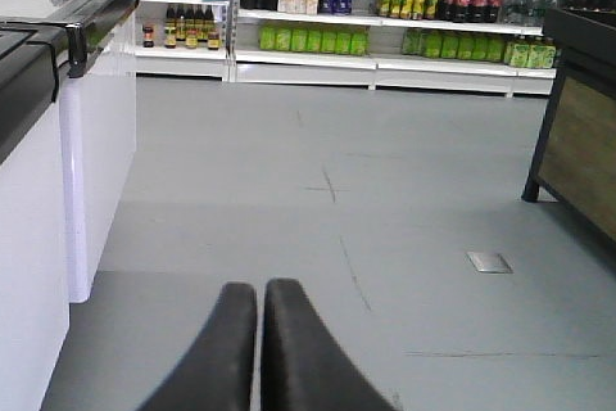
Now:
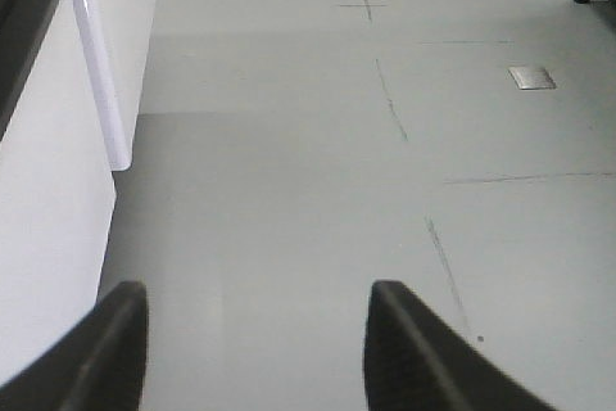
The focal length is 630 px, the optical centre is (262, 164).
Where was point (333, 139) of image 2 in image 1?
hidden
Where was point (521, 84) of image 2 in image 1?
[479, 267]
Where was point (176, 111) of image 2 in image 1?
[139, 270]
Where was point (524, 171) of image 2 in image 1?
[487, 348]
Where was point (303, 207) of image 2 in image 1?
hidden
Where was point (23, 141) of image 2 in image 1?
out of view
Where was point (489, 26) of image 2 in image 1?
[446, 215]
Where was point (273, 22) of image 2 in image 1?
[242, 197]
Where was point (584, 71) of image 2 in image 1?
[538, 259]
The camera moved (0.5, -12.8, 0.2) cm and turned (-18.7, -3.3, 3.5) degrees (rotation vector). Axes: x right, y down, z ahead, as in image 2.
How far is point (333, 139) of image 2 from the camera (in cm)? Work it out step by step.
In image 1: hidden, so can't triangulate
Depth by eye ≈ 177.3 cm
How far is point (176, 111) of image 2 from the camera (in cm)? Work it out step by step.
In image 1: (139, 270)
Lens distortion: small
Without the rotation = (139, 270) rotated by (18.7, 3.3, -3.5) degrees = (177, 69)
Disparity in y = 69 - 111 = -42 px
Pixels from centre = 69 - 164 = -95 px
Depth = (focal length · move down - pixels from centre · move ahead) / disparity = (630 · (-12.8) - (-95) · 0.2) / (-42) = (-8064 - (-19)) / (-42) = -8045 / (-42) = 191.5 cm
